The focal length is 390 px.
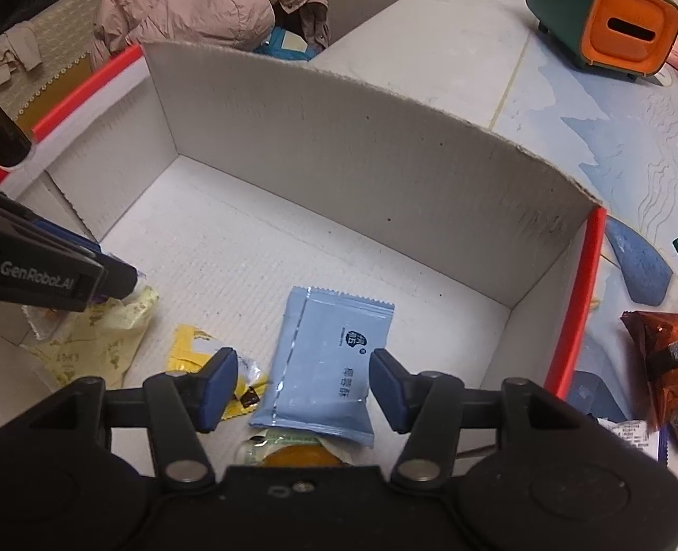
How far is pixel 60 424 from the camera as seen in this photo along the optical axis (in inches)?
2.65

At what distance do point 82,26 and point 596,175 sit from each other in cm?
167.7

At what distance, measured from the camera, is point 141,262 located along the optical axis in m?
0.239

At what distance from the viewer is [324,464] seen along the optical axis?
0.164 meters

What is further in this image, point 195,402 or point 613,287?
point 613,287

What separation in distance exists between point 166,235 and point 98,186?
0.194 ft

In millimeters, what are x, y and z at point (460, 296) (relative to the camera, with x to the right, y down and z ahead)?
(73, 13, 231)

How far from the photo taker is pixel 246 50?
697mm

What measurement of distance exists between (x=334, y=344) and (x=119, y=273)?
0.361ft

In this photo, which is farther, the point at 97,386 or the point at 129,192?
the point at 129,192

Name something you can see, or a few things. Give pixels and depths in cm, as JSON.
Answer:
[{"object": "round orange-filled snack", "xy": [297, 453], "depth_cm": 16.8}, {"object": "pale blue packet", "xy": [324, 366], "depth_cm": 19.2}, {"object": "table", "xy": [446, 37], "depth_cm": 38.7}]

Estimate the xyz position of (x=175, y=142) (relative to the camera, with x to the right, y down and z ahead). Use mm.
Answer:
(-123, -102, 271)

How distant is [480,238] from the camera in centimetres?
19.7

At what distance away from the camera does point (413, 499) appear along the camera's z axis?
0.173ft

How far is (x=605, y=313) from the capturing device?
229 mm

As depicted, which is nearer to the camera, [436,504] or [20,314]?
[436,504]

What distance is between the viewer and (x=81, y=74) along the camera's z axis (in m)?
1.184

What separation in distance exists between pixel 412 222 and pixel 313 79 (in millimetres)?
94
